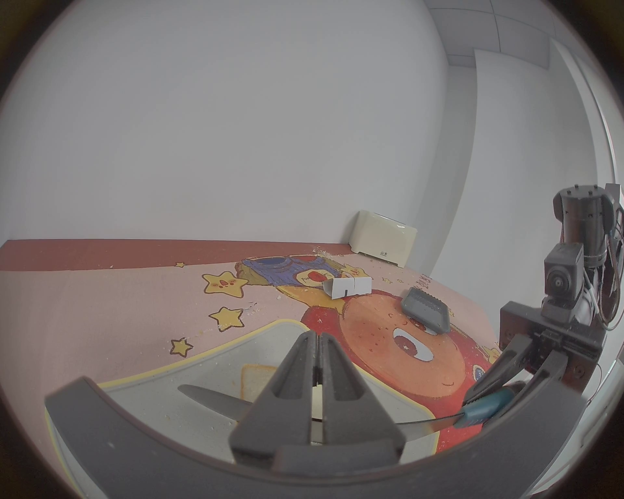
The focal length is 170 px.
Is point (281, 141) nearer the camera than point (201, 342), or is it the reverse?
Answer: Point (201, 342).
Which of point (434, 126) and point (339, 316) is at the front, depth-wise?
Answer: Point (339, 316).
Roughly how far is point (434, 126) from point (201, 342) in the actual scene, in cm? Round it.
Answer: Around 145 centimetres.
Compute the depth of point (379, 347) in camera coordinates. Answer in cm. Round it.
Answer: Around 18 centimetres.
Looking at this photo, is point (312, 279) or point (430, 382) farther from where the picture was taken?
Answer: Point (312, 279).
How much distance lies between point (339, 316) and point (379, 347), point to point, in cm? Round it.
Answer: Around 7 centimetres.
